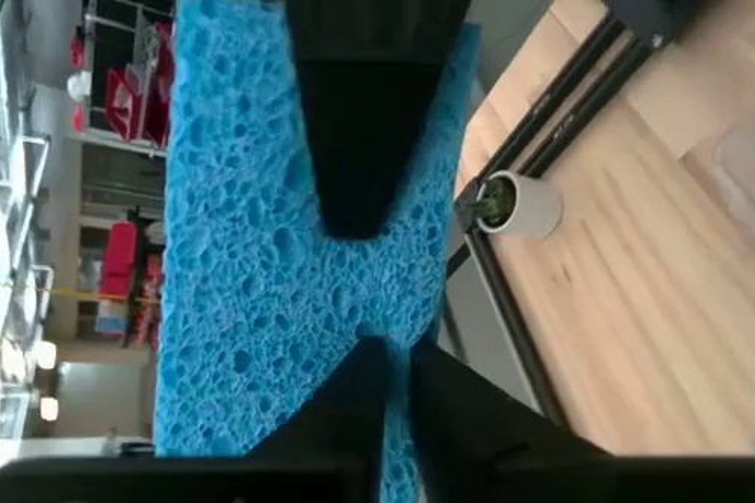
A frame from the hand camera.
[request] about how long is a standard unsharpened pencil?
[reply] it's about 19 cm long, or roughly 7.5 inches.
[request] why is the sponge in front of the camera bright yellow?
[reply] it isn't yellow, the sponge is blue.
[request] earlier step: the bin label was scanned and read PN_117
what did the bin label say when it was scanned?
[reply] PN_117
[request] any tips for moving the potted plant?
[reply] grip the pot by its sides and keep it upright so nothing spills out.
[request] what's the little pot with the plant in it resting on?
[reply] the light wooden surface
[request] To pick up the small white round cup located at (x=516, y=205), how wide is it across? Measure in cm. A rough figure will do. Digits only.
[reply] 7
